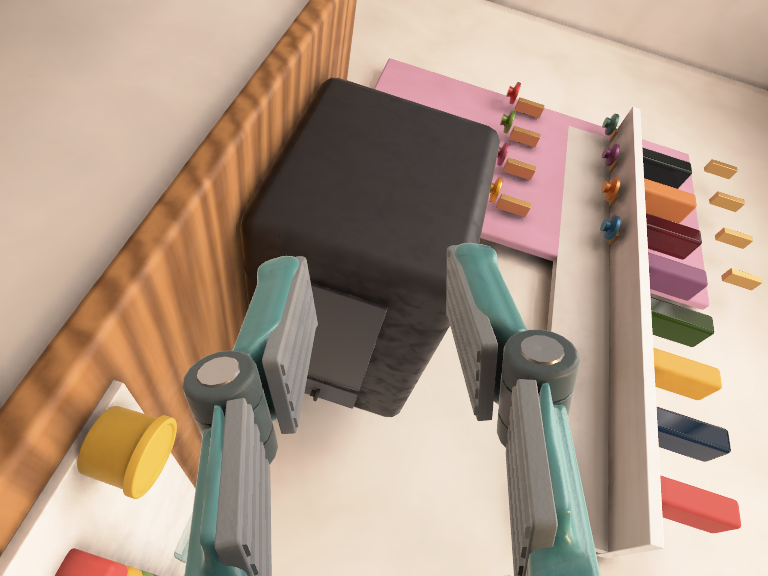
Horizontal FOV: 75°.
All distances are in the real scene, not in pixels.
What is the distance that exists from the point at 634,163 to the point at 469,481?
114.9 cm

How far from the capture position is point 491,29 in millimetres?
2368

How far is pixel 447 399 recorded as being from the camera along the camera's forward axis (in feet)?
4.264

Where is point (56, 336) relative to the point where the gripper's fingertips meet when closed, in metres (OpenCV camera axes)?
(-0.279, 0.034, 0.290)

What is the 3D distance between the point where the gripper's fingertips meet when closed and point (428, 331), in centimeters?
60.6

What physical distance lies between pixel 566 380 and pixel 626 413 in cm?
126.3

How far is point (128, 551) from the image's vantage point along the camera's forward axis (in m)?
0.633

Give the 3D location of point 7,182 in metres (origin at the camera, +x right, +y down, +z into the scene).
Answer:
(-0.406, -0.114, 0.538)

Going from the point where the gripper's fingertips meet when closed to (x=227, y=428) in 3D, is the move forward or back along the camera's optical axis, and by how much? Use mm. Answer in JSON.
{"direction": "back", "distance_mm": 46}

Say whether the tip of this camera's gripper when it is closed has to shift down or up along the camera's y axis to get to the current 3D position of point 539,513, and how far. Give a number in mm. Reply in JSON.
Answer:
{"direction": "down", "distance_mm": 26}

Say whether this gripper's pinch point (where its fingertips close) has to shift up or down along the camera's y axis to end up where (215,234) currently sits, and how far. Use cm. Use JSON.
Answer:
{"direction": "up", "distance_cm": 7.3}

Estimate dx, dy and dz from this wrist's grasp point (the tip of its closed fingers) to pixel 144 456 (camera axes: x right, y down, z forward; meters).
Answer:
(-0.208, 0.140, 0.299)

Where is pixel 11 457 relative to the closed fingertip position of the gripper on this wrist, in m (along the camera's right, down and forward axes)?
(-0.276, 0.119, 0.235)

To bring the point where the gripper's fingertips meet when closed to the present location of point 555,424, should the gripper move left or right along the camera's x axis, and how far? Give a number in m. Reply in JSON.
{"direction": "right", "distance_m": 0.031}

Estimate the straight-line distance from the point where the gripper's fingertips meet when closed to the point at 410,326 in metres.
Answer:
0.605

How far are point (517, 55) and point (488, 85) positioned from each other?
1.036 ft

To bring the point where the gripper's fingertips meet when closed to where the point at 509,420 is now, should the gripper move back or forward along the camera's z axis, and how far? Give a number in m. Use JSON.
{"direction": "back", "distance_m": 0.030}

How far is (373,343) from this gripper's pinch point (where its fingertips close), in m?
0.653

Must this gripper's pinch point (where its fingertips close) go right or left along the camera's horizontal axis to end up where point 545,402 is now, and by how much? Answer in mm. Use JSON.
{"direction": "right", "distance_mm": 30}

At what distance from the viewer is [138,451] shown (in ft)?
1.402
